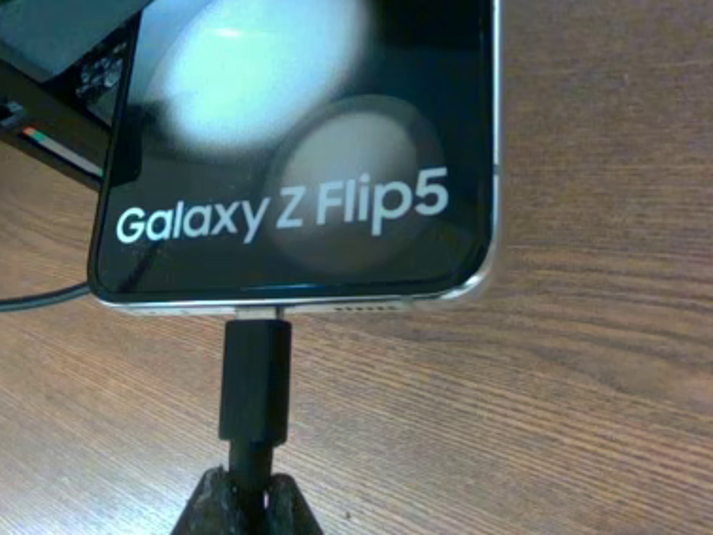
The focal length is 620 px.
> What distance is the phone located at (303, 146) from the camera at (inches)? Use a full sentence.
From the lens, the phone located at (303, 146) is about 4.0 in away.
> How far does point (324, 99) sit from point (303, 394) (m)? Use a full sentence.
The real-world distance between point (303, 394) and point (324, 99) is approximately 0.178 m.
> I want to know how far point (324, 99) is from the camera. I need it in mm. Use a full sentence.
In this image, the depth of point (324, 99) is roughly 101 mm.
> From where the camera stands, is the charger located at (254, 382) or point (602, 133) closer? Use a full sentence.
Between the charger located at (254, 382) and point (602, 133), the one more in the foreground is the charger located at (254, 382).
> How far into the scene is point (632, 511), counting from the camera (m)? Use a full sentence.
Point (632, 511) lies at roughly 0.189 m from the camera.
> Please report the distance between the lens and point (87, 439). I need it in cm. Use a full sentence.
Point (87, 439) is at a depth of 32.6 cm.
